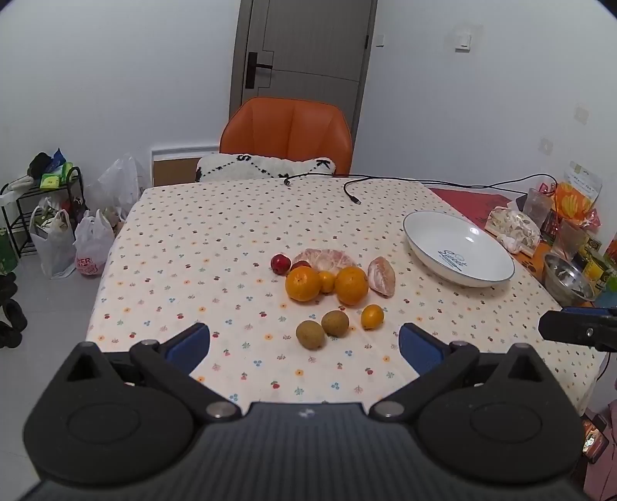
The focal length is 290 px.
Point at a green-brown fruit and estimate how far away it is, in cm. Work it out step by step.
Position in the image: (335, 322)
Edges: (322, 318), (348, 327)
Apparent size = √((348 − 322)² + (327 − 318)²) = 28 px
True size ≈ 2.8 cm
Distance from the camera = focal length × true size / apparent size = 290 × 2.8 / 28 = 29.0 cm
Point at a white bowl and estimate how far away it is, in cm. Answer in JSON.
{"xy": [463, 254], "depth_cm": 44.5}
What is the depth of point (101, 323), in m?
0.243
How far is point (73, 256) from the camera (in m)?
1.240
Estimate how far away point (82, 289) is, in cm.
117.7
